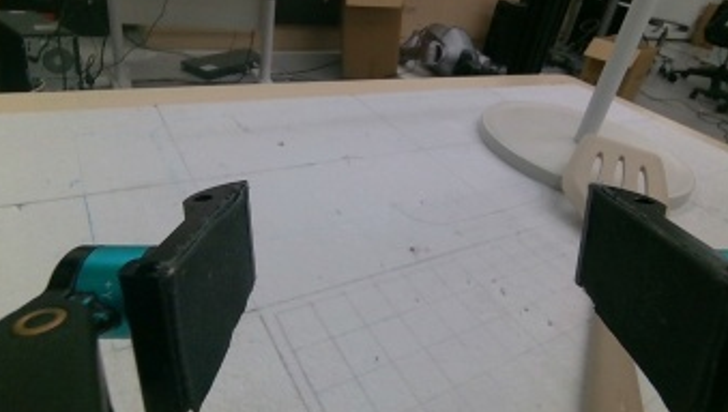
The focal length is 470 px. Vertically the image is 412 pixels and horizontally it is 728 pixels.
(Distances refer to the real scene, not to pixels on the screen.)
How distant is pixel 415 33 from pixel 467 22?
598 millimetres

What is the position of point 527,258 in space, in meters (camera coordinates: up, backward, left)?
(-0.035, -0.306, -0.108)

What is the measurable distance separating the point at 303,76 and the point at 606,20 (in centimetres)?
237.2

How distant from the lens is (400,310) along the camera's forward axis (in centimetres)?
25.0

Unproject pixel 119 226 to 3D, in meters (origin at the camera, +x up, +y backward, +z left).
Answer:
(-0.012, -0.271, 0.141)

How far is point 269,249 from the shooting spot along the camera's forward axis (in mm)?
274

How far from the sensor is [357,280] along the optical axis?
0.869 feet

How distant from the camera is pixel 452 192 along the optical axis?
14.35 inches

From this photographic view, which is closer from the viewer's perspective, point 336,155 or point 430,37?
point 336,155

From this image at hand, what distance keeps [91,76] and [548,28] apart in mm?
1734

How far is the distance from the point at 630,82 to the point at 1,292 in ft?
10.37

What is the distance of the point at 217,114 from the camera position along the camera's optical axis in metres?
0.41

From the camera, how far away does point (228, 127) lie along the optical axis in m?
0.40

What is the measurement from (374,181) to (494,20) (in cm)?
323.3

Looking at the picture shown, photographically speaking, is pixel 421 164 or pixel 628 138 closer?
pixel 421 164

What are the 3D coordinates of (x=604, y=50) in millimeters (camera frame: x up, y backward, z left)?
(926, -2701, -1431)

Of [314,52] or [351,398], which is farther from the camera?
[314,52]

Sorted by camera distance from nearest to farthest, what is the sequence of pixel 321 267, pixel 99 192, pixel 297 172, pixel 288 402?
1. pixel 288 402
2. pixel 321 267
3. pixel 99 192
4. pixel 297 172

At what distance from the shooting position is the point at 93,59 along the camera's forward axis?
1.90m

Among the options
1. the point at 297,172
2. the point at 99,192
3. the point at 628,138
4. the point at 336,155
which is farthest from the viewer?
the point at 628,138

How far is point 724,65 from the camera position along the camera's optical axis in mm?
3356

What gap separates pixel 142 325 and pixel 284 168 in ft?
0.96

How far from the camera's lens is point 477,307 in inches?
10.23
